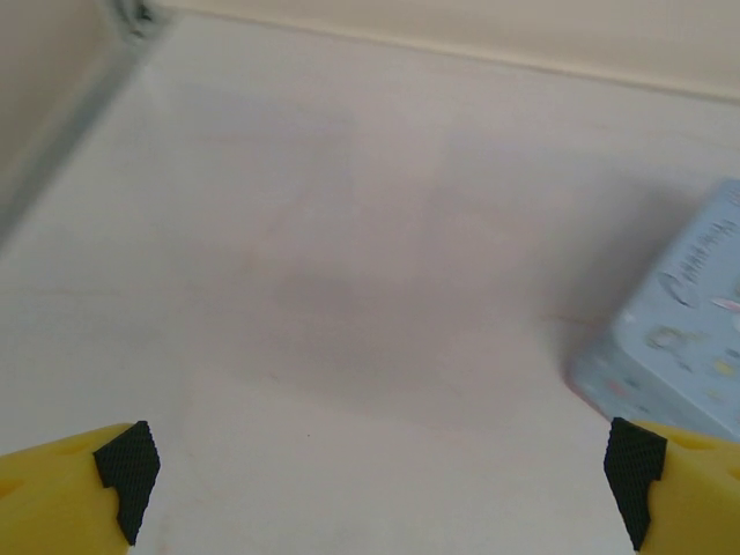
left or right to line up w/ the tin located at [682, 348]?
Right.
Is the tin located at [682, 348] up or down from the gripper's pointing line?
Down.
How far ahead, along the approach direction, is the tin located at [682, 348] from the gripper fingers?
13cm.
